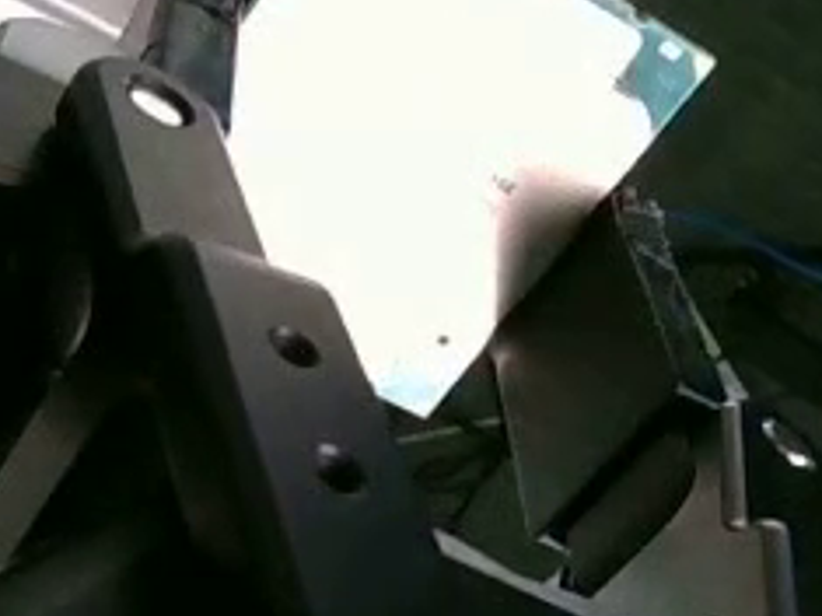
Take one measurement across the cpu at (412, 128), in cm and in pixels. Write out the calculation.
Actual span ≈ 4.3 cm
Endpoints: (245, 3), (558, 238)
Apparent span = √((558 − 245)² + (238 − 3)²) = 391 px
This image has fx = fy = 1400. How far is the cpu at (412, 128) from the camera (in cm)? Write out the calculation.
Depth = focal length × actual span ÷ apparent span = 1400 × 4.3 ÷ 391 = 15.4 cm
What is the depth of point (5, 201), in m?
0.107
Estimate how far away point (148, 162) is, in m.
0.104
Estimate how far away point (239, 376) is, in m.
0.085
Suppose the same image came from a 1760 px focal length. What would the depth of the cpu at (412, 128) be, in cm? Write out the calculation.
Depth = focal length × actual span ÷ apparent span = 1760 × 4.3 ÷ 391 = 19.4 cm
